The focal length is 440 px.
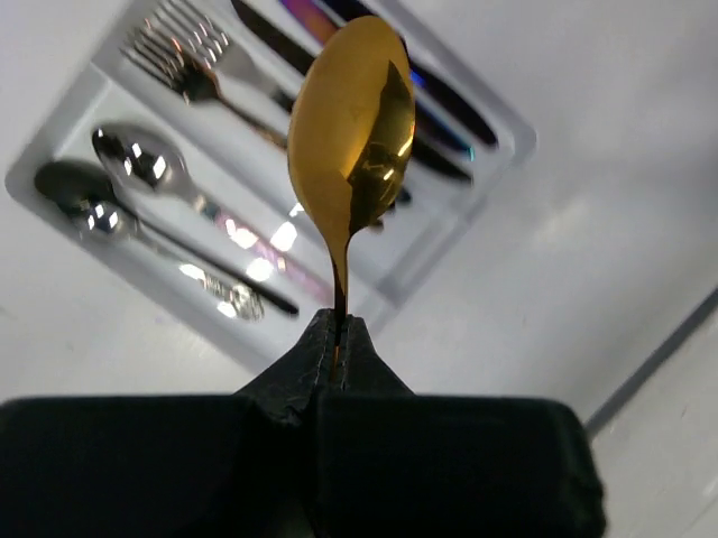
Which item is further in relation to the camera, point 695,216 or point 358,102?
point 695,216

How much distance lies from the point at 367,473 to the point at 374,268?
1.027 ft

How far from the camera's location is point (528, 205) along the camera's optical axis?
13.63 inches

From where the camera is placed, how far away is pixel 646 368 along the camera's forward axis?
381 millimetres

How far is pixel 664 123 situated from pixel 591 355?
0.641ft

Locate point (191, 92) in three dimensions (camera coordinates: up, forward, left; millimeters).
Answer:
(124, 301, 115)

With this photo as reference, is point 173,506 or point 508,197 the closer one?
point 173,506

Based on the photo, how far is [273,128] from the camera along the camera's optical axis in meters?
0.31

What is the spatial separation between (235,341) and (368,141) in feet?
0.87

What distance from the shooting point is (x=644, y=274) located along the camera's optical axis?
1.196 ft

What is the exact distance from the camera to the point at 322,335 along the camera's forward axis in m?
0.12

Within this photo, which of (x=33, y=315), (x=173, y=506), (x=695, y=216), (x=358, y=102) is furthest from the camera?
(x=695, y=216)

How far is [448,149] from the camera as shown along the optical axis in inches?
12.87

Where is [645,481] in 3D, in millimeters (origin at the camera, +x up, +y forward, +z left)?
(-187, 390, -257)

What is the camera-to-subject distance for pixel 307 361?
97 millimetres

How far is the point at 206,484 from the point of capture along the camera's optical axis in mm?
32

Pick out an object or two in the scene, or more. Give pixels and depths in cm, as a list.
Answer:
- slim polished metal spoon (350,123): 11.3 cm

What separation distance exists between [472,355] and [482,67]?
225 mm
